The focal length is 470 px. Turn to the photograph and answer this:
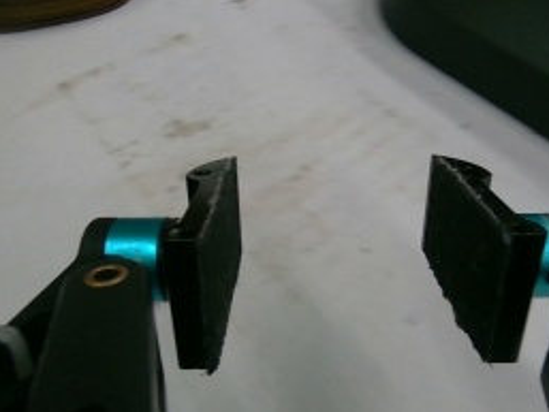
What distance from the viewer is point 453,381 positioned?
14.6 cm

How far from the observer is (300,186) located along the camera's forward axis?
199mm

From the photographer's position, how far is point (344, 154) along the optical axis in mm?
210

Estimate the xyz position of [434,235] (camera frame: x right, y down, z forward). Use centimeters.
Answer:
(3.9, 0.7, 11.0)

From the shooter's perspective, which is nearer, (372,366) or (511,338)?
(511,338)

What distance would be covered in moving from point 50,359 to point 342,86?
209mm

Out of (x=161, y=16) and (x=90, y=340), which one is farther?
(x=161, y=16)

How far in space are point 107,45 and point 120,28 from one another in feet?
0.056

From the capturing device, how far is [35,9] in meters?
0.275

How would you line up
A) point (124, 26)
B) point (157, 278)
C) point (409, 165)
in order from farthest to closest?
point (124, 26)
point (409, 165)
point (157, 278)

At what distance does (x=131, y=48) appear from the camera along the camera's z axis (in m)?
0.268

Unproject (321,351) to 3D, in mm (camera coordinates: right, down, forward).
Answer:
(16, 49, 155)

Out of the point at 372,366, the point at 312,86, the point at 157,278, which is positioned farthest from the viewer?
the point at 312,86

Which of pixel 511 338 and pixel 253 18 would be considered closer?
pixel 511 338

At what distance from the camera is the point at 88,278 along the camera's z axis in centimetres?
7.3

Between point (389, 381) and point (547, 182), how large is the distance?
115 millimetres

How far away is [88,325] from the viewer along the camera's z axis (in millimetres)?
63

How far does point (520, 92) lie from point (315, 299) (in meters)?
0.137

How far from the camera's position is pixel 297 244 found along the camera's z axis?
0.182 m

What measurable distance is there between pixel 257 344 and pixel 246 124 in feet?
0.361

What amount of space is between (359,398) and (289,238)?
0.216 ft

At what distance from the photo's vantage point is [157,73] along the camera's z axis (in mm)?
252

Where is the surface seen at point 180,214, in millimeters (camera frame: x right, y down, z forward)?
(-38, 4, 193)
